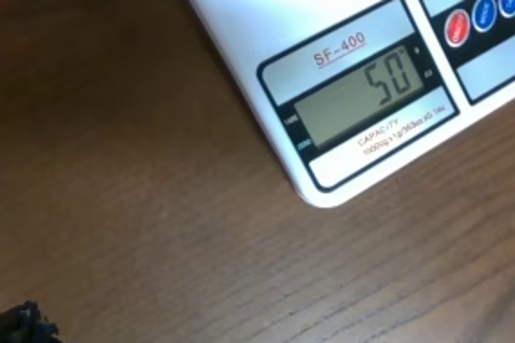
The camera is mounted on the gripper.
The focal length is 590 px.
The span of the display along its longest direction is 5.1 centimeters.
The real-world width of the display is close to 1.9 centimeters.
